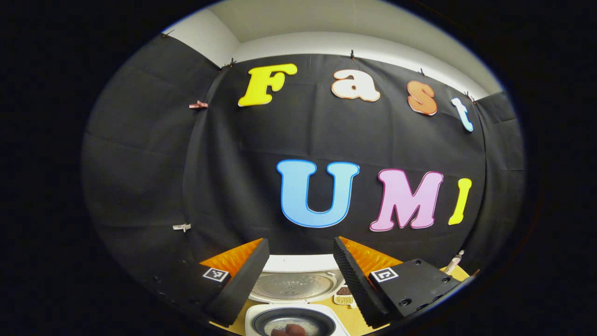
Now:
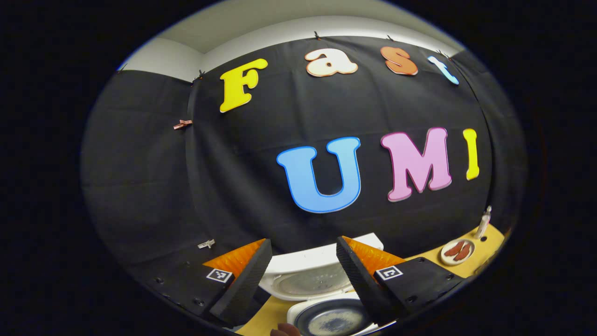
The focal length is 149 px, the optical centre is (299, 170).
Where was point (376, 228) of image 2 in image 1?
hidden
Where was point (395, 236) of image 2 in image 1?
hidden
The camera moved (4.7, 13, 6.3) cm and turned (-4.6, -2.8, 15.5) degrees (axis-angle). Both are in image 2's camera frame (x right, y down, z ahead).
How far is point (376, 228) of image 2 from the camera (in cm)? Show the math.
In image 1: hidden, so can't triangulate
Depth ~ 46.0 cm
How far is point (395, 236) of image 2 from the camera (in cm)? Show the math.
In image 1: hidden, so can't triangulate
Depth ~ 43.9 cm
